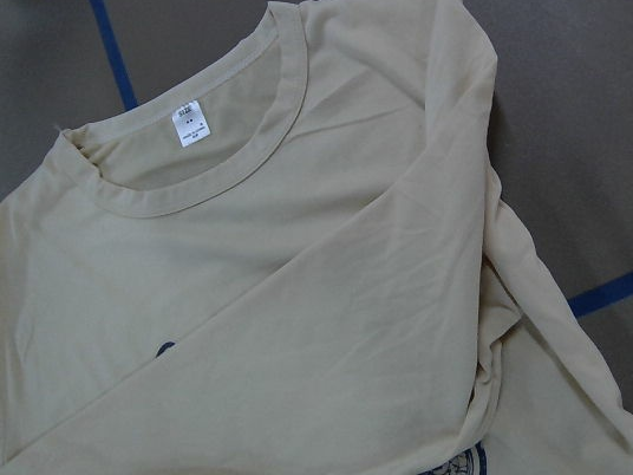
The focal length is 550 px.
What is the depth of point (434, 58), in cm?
28.3
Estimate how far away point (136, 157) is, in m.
0.362
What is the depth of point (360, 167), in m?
0.313
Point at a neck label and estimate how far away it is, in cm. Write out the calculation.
Pixel: (189, 127)
Edges: (182, 106), (197, 141)
Span in pixels = sqrt((197 - 182)^2 + (141 - 106)^2) = 38 px
Actual span: about 2.6 cm
Distance = focal length * actual span / span in pixels = 550 * 2.6 / 38 = 37.6 cm
